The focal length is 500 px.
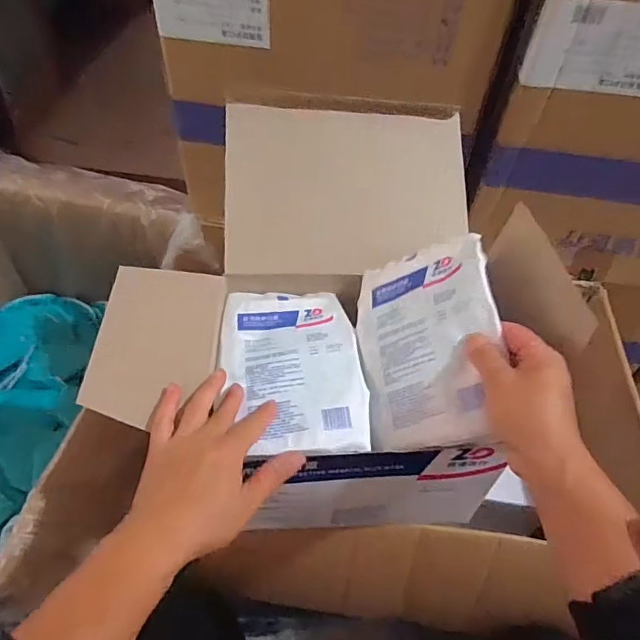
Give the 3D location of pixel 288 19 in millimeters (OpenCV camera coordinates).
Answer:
(-35, -339, 563)

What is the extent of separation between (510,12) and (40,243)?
0.893 meters

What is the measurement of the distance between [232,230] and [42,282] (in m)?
0.752

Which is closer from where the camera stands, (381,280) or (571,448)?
(571,448)

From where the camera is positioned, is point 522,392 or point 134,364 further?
point 134,364

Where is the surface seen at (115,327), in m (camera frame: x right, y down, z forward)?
(-0.183, 0.006, 0.446)

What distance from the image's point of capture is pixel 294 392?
436 mm

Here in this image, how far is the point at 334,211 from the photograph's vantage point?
0.542 metres

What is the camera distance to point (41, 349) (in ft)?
3.115

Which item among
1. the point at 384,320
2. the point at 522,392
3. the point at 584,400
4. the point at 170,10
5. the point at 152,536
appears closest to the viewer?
the point at 152,536

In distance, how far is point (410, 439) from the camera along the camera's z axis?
412mm

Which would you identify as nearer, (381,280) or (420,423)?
(420,423)

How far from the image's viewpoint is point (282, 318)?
505 millimetres

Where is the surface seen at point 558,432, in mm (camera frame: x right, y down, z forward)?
(153, 72, 320)

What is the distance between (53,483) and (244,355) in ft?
0.869

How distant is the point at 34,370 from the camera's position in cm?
90.8

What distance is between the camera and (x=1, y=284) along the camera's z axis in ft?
3.236

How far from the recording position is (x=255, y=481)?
352mm

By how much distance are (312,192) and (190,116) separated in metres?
0.266

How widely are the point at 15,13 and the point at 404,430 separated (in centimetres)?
220.3

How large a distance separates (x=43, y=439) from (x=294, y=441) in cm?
50.1

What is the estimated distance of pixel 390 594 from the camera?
0.591 meters

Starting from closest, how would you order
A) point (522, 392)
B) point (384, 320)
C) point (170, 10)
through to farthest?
point (522, 392) → point (384, 320) → point (170, 10)
